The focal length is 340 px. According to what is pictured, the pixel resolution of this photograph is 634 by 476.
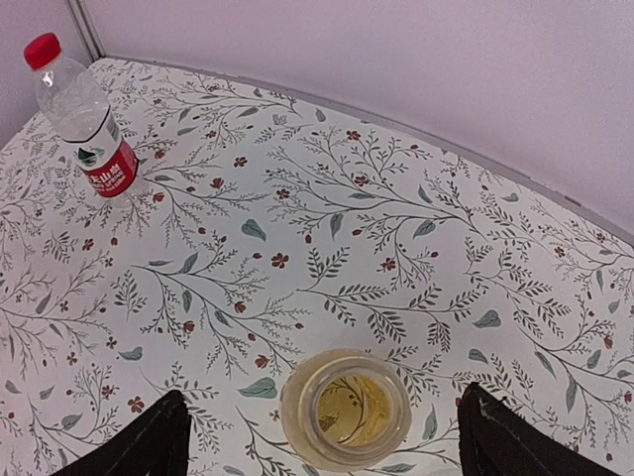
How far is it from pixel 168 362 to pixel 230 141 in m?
0.277

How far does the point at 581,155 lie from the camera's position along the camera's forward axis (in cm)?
33.6

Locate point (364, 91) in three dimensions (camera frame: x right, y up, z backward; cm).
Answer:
(6.4, 20.0, -43.7)

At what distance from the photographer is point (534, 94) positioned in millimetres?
315

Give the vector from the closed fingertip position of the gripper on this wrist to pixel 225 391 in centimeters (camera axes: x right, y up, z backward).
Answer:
(-8.2, -8.3, -17.4)

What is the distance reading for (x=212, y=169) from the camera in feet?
1.282

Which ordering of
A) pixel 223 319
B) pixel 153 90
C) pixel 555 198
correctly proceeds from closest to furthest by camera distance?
1. pixel 223 319
2. pixel 555 198
3. pixel 153 90

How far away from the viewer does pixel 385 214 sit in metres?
0.359

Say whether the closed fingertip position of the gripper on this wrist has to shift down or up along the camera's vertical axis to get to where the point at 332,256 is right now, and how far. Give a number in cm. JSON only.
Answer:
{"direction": "up", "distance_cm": 3.2}

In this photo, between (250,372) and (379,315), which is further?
(379,315)

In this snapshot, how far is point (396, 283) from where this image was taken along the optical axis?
12.59 inches

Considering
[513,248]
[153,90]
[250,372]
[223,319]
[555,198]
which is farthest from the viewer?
[153,90]

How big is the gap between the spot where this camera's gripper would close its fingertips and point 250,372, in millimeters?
204

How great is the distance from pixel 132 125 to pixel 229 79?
6.65 inches

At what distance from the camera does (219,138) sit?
1.373 feet

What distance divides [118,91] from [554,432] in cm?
78.1

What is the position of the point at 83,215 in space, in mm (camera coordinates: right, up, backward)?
(-299, 26, -359)

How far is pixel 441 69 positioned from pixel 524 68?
10.2 centimetres

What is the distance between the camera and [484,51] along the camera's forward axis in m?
0.307

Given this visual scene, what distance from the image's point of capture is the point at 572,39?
0.787ft

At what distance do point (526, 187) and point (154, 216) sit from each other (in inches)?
18.28

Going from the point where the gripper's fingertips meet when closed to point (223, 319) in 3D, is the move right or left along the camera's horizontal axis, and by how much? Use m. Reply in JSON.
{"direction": "left", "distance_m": 0.090}

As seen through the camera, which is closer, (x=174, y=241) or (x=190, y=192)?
(x=174, y=241)

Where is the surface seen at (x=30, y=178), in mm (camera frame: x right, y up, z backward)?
(-457, 92, -395)

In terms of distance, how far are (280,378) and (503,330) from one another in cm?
22.0

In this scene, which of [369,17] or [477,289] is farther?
[369,17]

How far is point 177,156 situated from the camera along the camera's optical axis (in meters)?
0.404
